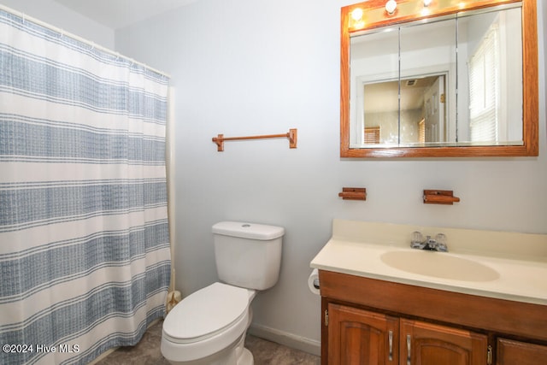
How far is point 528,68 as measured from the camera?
1158mm

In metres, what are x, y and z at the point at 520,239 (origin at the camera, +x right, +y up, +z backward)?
(1.16, -0.27, -1.19)

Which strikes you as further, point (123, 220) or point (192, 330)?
point (123, 220)

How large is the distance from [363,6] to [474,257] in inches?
55.8

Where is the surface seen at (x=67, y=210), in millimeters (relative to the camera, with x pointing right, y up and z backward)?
(-1113, -153, -1373)

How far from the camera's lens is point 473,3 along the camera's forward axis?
1.23 metres

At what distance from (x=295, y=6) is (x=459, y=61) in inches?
39.0

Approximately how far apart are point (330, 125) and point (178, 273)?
1.67 m

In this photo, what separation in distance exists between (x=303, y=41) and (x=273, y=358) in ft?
6.50

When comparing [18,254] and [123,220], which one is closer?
[18,254]

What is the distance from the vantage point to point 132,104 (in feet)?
5.58

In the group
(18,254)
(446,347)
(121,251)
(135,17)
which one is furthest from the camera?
(135,17)

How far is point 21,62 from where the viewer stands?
119cm

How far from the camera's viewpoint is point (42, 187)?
1267 mm

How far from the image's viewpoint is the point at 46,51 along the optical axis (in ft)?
4.18

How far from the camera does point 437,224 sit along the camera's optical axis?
1.33 m

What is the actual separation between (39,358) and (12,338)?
0.19 meters

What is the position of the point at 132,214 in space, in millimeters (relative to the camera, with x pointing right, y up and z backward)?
(-939, -217, -1693)

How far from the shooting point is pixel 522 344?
0.87 metres

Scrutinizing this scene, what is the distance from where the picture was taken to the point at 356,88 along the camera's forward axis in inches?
57.0

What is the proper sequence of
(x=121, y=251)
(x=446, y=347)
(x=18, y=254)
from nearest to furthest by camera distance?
(x=446, y=347), (x=18, y=254), (x=121, y=251)

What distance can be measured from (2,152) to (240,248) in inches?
48.2

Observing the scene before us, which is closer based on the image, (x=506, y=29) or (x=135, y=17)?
(x=506, y=29)
